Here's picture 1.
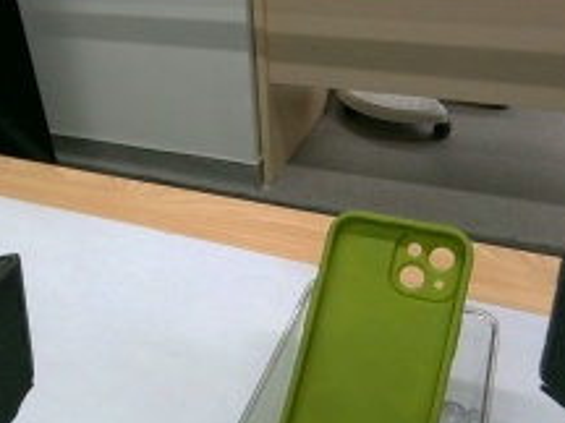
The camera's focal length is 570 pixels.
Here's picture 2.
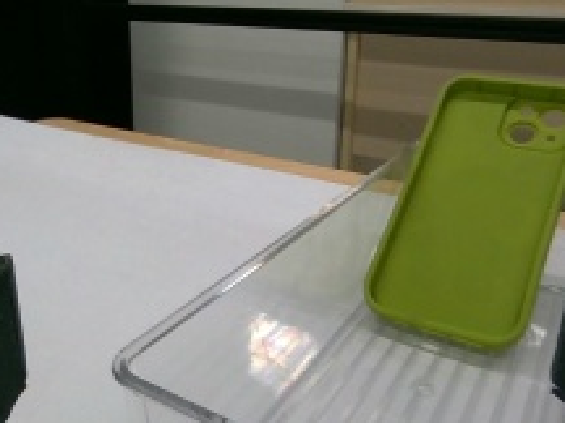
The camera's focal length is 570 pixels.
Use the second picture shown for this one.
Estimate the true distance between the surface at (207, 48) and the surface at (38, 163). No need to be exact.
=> 1.28 metres
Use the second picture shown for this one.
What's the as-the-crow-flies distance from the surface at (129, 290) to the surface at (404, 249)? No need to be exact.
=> 0.15 metres
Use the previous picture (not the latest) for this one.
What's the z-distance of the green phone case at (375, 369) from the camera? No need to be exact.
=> 0.29 metres
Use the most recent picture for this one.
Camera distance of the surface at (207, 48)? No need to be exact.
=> 1.72 metres
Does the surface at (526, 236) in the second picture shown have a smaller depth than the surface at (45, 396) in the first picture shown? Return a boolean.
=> True
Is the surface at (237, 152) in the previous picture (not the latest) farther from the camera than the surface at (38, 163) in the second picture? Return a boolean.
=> True
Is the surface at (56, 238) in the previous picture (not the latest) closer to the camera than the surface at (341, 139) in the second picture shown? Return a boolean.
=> True
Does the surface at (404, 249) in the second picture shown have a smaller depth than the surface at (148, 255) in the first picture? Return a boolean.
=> True
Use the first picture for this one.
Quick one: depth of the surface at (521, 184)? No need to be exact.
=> 1.72 metres
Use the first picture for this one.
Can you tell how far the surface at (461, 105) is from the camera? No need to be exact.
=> 2.17 metres
